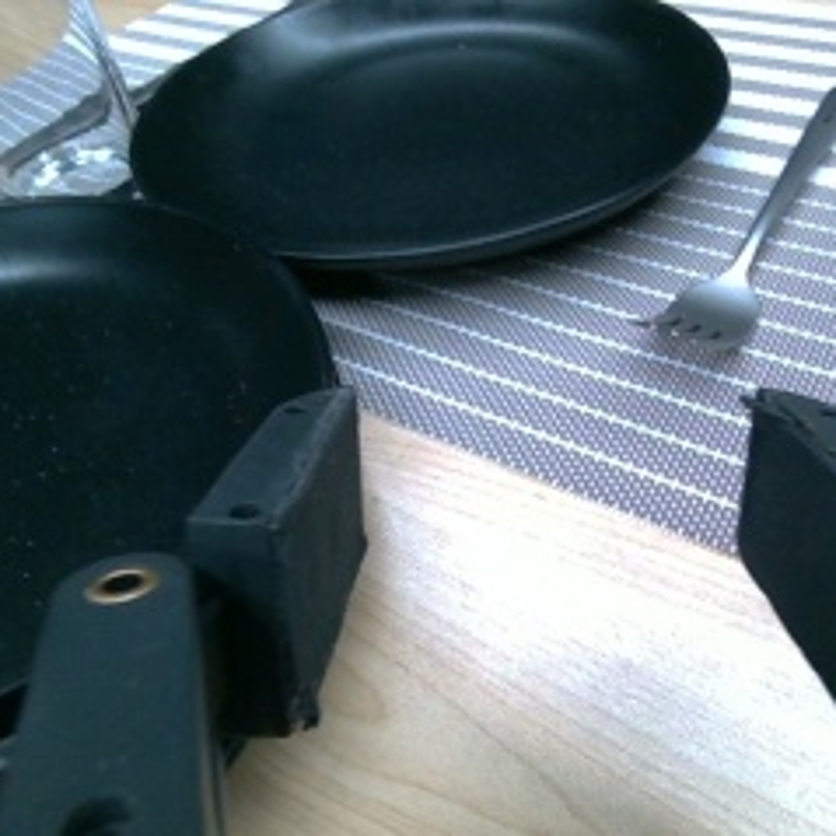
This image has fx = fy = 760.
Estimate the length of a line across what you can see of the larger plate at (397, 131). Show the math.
Physical span ~ 19.7 cm
Edges: (134, 134), (708, 134)
Span in pixels = 708 - 134 = 574 px
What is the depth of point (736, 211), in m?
0.25
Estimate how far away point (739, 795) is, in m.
0.14
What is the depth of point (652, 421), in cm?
19.4
